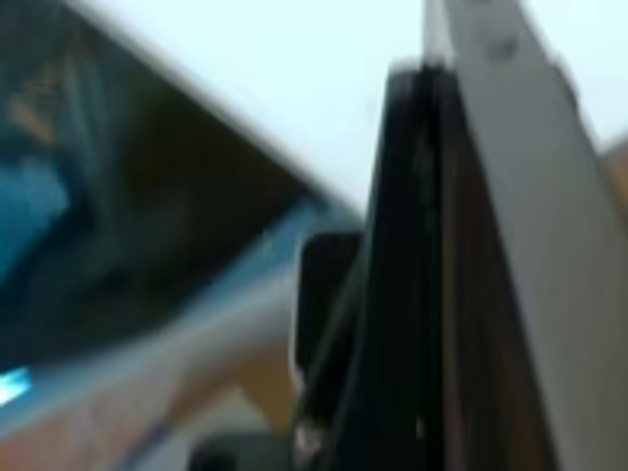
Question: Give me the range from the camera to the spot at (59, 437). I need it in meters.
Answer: 0.966 m

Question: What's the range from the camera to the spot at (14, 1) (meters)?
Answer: 0.546 m

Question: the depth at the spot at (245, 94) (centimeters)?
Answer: 61.2 cm

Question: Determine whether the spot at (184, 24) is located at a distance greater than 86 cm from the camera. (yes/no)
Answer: no

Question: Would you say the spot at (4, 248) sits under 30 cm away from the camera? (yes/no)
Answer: no

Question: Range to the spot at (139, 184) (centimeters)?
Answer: 72.8 cm

